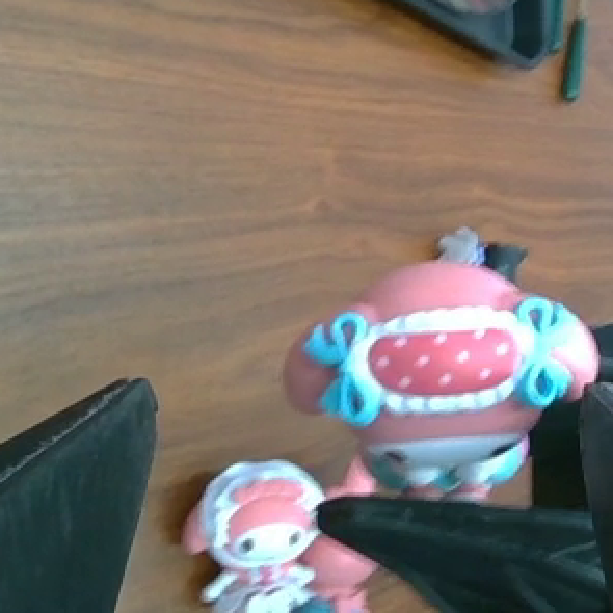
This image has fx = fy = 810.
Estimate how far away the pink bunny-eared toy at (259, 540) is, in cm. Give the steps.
Physical size: about 5.0 cm
Opposite edges: (183, 530), (306, 547)
Size in pixels = sqrt((306 - 183)^2 + (547 - 530)^2) = 124 px
Distance = focal length * physical size / size in pixels = 810 * 5.0 / 124 = 32.7 cm
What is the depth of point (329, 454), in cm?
40.2
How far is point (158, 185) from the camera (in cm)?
34.4
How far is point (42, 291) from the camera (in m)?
0.300
